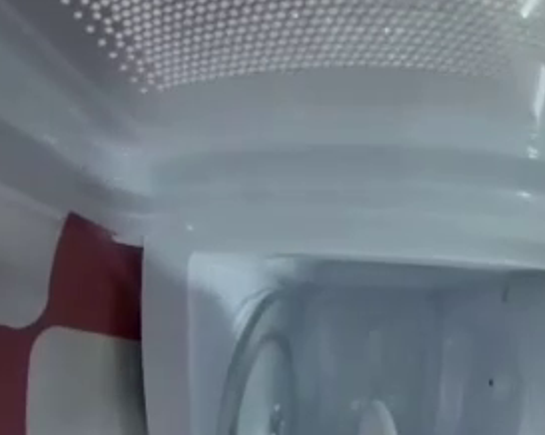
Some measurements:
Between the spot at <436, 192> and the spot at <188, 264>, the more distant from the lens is the spot at <188, 264>.
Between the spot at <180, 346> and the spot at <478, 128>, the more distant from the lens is the spot at <180, 346>.
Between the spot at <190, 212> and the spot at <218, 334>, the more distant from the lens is the spot at <218, 334>.
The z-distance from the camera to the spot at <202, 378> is 145mm.
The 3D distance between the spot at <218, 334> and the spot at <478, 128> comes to 155mm.
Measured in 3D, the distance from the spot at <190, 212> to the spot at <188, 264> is 40mm.
